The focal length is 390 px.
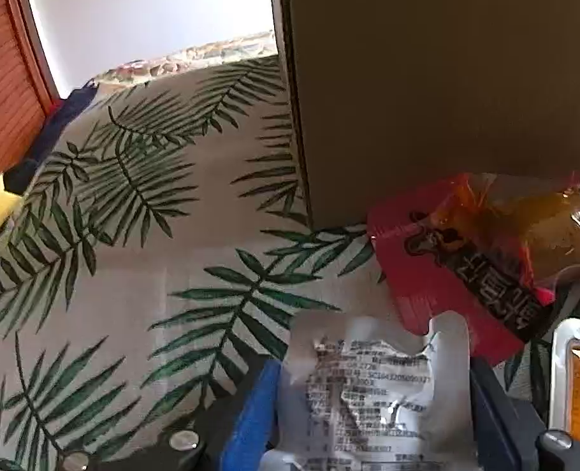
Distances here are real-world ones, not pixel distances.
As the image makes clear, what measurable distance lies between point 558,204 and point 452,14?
7.5cm

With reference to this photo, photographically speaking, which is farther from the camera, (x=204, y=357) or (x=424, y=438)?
(x=204, y=357)

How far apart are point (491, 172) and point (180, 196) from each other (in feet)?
0.481

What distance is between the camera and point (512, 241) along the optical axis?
113mm

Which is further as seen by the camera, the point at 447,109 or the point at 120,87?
the point at 120,87

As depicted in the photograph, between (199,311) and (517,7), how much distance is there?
15.3 centimetres

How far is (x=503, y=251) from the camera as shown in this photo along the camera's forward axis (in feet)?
0.379

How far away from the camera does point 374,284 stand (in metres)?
0.142

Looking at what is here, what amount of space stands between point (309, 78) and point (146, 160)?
0.148 metres

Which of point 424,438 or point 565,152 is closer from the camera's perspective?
point 424,438

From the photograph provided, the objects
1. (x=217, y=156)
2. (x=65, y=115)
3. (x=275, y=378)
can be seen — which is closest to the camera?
(x=275, y=378)

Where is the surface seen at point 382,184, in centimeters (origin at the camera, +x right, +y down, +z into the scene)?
(3.5, -2.0, 14.7)

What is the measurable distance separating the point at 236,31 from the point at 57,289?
1.907 m

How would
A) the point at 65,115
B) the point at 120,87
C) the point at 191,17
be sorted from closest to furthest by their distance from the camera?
the point at 65,115, the point at 120,87, the point at 191,17

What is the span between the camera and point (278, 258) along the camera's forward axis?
158 millimetres

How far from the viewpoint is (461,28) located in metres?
0.098

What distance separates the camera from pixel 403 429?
0.300 feet

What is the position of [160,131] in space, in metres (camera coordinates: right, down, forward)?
(-0.088, -0.069, 0.246)

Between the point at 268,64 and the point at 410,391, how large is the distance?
0.272m

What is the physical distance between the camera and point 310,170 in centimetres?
13.9

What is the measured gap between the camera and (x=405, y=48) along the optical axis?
0.104 meters

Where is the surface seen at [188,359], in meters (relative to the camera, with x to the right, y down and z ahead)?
(-0.038, 0.043, 0.133)

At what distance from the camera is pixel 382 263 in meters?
0.144
